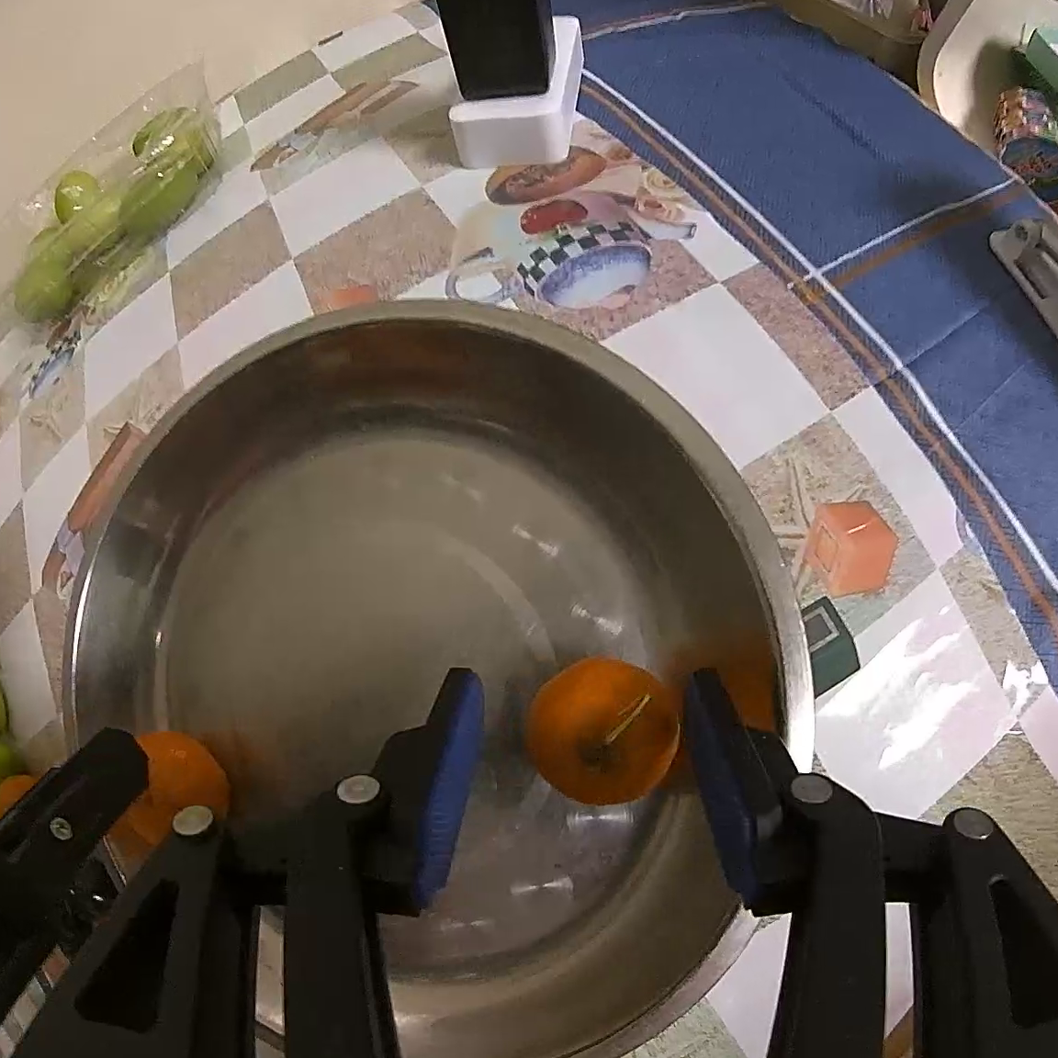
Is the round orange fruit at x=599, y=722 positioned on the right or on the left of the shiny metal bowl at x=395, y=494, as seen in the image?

Right

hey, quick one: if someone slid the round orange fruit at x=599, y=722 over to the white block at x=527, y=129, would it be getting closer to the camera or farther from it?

Farther

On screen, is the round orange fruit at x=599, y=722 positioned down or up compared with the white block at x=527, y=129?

Down

